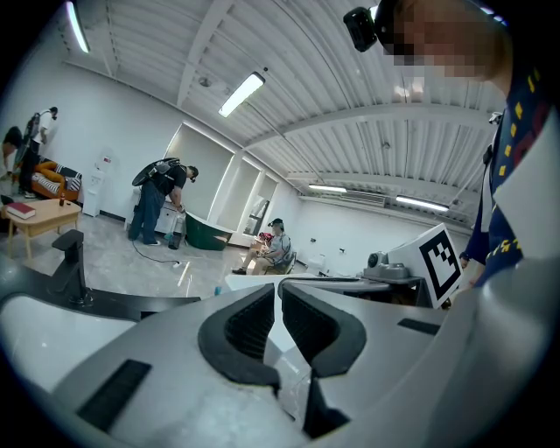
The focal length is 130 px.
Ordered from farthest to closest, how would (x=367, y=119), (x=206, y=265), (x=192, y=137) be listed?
(x=192, y=137) > (x=206, y=265) > (x=367, y=119)

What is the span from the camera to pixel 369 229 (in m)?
3.63

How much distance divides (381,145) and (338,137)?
0.79 meters

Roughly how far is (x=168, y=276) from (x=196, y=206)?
217.5 centimetres

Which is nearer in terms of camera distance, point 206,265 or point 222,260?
point 206,265

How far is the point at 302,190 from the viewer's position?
507.9 centimetres

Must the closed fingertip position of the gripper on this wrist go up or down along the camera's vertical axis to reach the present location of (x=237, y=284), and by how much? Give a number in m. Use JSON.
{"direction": "down", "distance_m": 0.451}

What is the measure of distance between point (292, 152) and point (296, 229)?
312.6 cm

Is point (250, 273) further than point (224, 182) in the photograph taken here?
No

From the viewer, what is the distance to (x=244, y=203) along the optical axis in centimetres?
410.2

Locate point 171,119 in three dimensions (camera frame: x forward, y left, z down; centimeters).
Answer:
(203.9, 242.0, -231.1)

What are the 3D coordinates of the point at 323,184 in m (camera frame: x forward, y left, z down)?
(3.956, -1.441, -1.164)

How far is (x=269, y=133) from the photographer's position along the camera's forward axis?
2.64m

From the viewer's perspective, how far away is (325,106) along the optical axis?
1505 mm

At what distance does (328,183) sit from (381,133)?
8.159 ft

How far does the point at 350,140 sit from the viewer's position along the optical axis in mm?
1958

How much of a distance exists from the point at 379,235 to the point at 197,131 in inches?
227.66

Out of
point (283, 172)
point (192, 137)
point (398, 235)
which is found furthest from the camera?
point (283, 172)

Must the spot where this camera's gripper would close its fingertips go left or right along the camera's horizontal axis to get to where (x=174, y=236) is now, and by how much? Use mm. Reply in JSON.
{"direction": "left", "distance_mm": 2051}

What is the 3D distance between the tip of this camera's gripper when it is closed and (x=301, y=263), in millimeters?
5141

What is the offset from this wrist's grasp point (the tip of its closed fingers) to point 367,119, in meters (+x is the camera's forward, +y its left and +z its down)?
(1.133, -1.136, -1.356)

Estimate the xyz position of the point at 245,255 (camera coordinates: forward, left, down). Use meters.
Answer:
(3.727, 0.943, 1.001)

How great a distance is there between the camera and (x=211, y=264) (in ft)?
7.51

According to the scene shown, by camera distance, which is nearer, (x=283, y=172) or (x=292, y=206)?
(x=283, y=172)

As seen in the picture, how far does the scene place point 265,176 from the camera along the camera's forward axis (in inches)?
173.57

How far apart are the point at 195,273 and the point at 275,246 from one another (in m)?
1.39

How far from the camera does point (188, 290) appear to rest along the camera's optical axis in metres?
1.34
